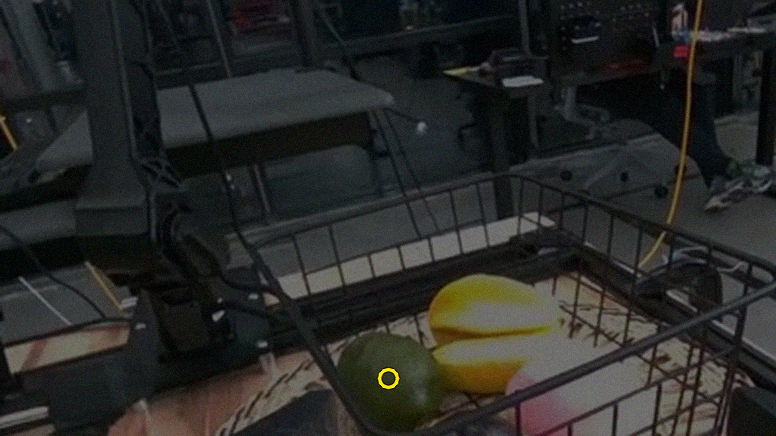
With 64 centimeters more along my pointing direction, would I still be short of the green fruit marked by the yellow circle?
nope
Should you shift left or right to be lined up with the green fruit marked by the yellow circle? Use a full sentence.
To center on the green fruit marked by the yellow circle, the arm must translate left.
